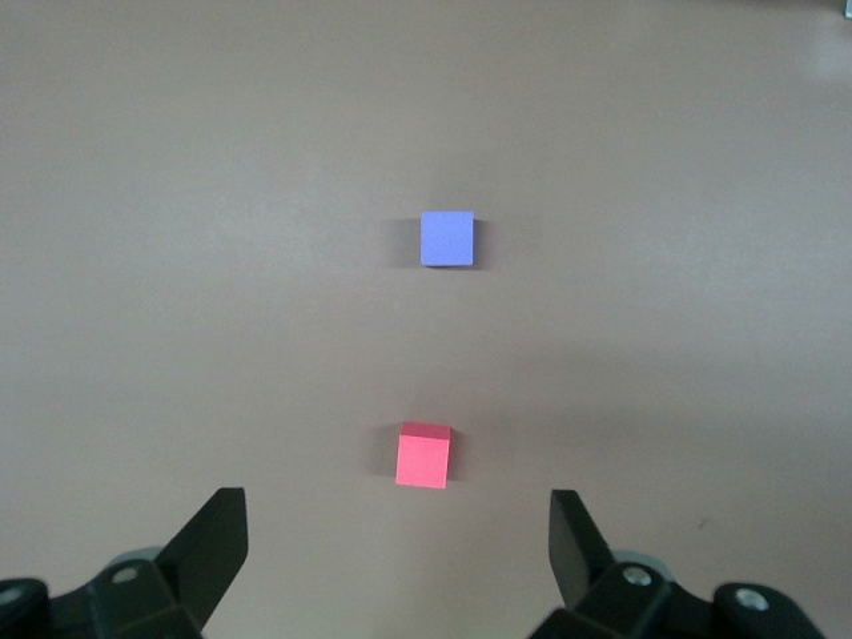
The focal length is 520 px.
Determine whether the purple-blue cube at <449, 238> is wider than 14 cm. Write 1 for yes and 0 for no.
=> 0
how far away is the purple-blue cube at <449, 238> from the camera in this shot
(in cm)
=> 59.7
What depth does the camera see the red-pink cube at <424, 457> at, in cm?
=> 62.4
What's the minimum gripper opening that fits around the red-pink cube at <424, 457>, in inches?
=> 2.5
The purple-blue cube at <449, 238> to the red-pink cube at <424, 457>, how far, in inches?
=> 10.3
